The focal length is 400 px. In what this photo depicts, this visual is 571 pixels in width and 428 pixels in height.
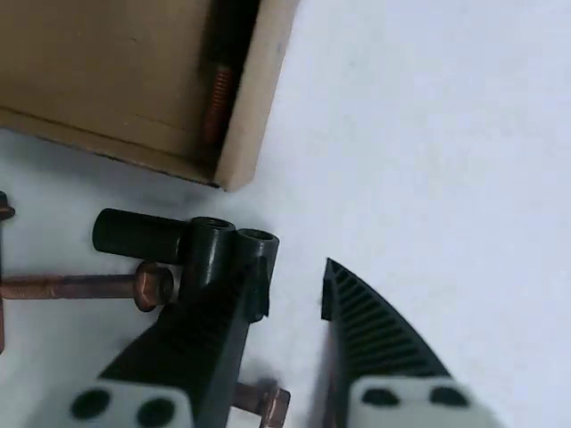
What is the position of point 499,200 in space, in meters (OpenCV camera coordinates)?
(0.080, -0.006, 0.158)

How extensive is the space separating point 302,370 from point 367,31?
14.0cm

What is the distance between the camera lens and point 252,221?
0.163 metres

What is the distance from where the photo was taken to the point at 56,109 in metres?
0.158

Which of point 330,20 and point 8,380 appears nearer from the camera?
point 330,20

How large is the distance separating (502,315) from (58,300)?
0.185 meters

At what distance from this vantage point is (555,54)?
0.149m

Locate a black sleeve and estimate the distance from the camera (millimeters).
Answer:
[207,257], 142 millimeters

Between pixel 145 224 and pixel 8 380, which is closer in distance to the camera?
pixel 145 224

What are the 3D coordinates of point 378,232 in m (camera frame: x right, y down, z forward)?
(0.034, 0.007, 0.162)

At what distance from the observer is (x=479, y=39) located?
14.9 cm

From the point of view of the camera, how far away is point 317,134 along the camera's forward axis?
15.7cm

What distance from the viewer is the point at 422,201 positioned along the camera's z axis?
0.523 feet

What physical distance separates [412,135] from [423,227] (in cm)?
3.7

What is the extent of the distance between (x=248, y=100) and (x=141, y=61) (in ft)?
0.223

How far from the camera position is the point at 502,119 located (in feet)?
0.502

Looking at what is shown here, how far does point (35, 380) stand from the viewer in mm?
177
